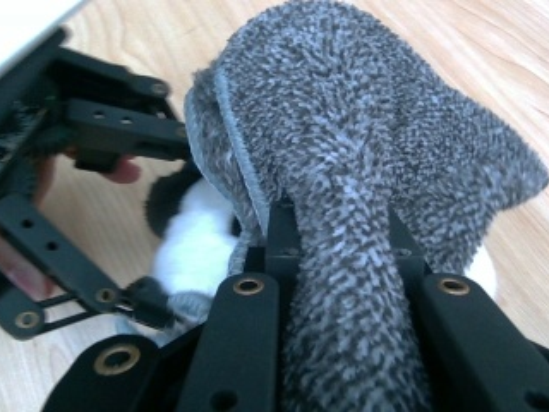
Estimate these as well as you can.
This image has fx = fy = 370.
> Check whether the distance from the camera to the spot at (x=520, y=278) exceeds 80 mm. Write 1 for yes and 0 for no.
1
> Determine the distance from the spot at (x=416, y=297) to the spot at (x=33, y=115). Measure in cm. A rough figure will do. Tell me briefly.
A string stretched from the spot at (x=416, y=297) to the spot at (x=33, y=115) would measure 14 cm.
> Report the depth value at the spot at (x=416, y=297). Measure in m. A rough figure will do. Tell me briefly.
The camera is separated from the spot at (x=416, y=297) by 0.07 m.
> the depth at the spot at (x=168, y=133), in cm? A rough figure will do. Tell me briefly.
Seen from the camera, the spot at (x=168, y=133) lies at a depth of 17 cm.
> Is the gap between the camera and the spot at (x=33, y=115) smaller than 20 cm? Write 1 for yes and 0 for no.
1
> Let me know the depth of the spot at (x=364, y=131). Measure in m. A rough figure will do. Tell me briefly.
Relative to the camera, the spot at (x=364, y=131) sits at a depth of 0.09 m.
